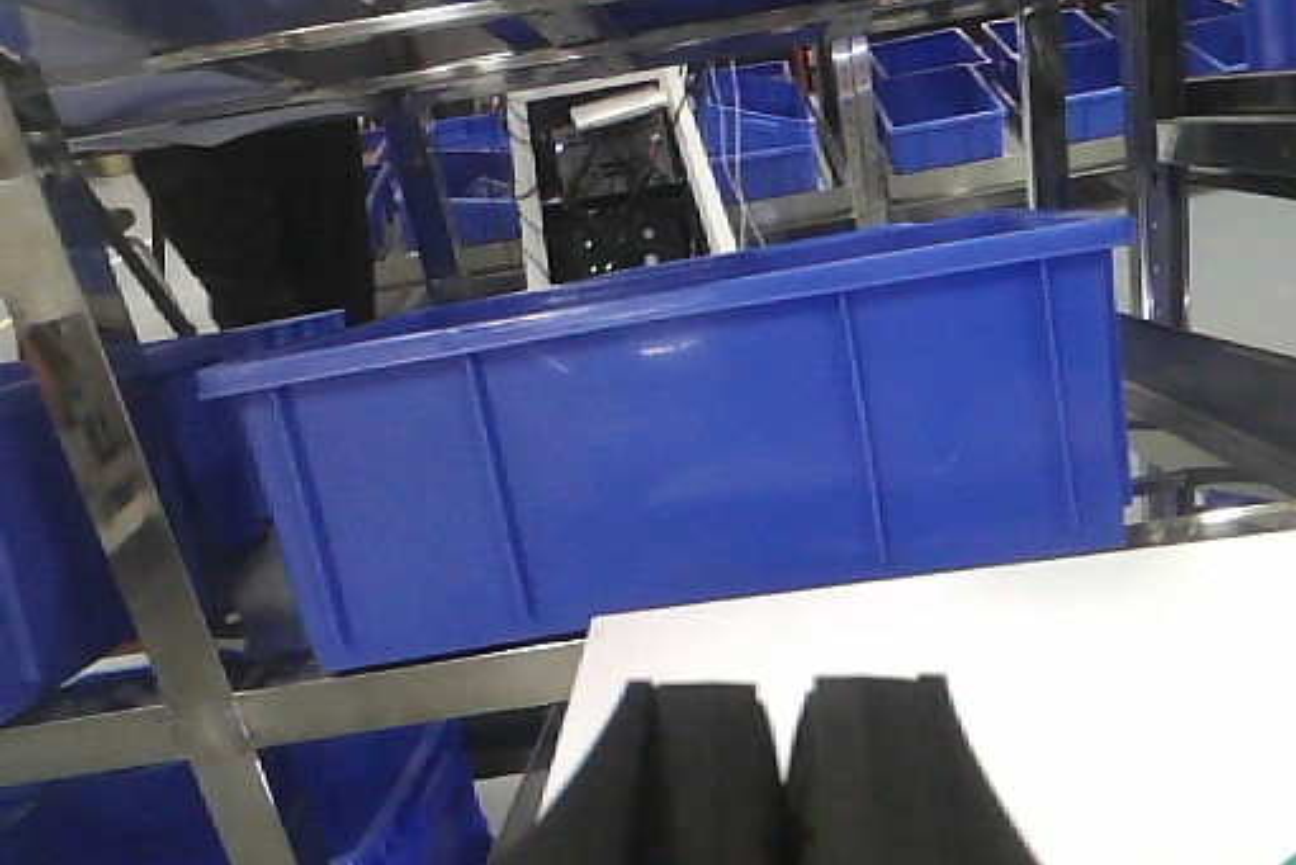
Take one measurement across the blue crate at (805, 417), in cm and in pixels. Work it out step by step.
Physical size ≈ 43.1 cm
Endpoints: (273, 503), (1117, 368)
Size in pixels = √((1117 - 273)² + (503 - 368)²) = 855 px
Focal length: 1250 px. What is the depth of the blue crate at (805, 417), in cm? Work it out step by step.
Distance = focal length × physical size / size in pixels = 1250 × 43.1 / 855 = 63.0 cm
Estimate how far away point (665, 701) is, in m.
0.110
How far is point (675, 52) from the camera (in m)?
1.159
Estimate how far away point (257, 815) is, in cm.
71.0
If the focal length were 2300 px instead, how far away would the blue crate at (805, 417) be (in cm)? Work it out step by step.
Distance = focal length × physical size / size in pixels = 2300 × 43.1 / 855 = 115.9 cm
